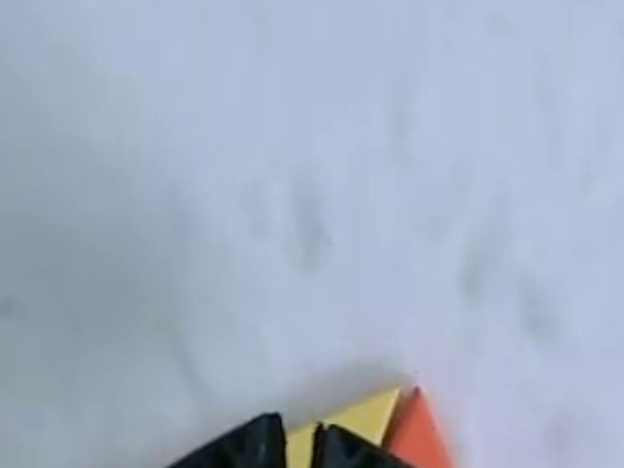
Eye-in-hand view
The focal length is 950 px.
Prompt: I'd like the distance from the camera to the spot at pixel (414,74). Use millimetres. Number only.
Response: 182

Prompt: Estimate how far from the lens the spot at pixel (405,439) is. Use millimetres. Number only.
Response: 179

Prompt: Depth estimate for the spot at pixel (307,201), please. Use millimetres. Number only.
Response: 185

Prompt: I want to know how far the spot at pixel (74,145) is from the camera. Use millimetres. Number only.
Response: 190

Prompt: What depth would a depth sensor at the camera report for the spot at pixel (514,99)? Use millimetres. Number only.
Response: 180

